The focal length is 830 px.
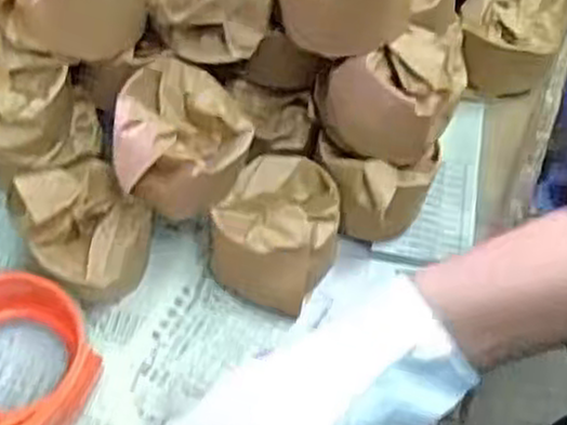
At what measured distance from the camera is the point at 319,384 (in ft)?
1.21

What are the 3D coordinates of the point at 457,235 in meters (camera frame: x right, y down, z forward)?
(0.113, 0.015, 0.549)

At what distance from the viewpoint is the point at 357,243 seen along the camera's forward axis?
0.54 metres

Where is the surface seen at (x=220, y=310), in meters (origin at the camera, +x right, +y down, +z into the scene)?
(-0.039, 0.061, 0.513)

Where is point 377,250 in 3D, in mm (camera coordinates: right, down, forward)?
(61, 25, 543)

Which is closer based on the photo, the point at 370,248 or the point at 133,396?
the point at 133,396

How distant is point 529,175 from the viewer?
589 millimetres

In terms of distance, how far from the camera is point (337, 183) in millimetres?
508

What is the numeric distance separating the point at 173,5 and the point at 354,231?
184 millimetres

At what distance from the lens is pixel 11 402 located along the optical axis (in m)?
0.48

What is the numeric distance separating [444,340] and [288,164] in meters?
0.18

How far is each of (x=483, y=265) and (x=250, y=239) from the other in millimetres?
144

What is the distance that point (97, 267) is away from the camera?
0.46 meters

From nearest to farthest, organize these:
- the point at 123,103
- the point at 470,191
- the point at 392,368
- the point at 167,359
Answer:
the point at 392,368 → the point at 123,103 → the point at 167,359 → the point at 470,191

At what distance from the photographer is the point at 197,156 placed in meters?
0.46

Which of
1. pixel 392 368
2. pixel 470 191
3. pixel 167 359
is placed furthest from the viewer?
pixel 470 191

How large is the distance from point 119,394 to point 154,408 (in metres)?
0.02

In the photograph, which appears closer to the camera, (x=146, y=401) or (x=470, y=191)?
(x=146, y=401)

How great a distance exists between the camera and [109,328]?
1.648 ft

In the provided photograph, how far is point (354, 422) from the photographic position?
0.35 m

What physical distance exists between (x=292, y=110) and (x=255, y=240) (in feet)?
0.35

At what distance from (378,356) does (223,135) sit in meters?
0.16

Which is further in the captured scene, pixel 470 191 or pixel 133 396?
pixel 470 191
